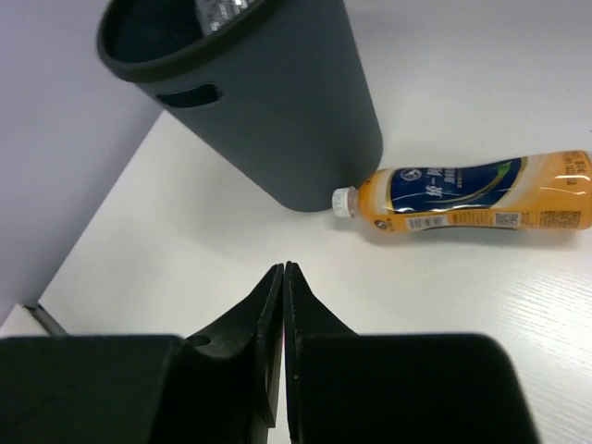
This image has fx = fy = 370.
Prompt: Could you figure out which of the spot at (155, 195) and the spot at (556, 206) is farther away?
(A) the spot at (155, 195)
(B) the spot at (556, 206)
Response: A

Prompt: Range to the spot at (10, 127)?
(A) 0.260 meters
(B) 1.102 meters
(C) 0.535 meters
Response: C

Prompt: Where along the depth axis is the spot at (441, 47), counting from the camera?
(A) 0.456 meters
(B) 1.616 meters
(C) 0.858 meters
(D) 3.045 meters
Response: A

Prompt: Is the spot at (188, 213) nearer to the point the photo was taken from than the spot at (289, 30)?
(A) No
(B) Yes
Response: A

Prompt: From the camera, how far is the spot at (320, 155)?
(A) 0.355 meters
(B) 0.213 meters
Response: A

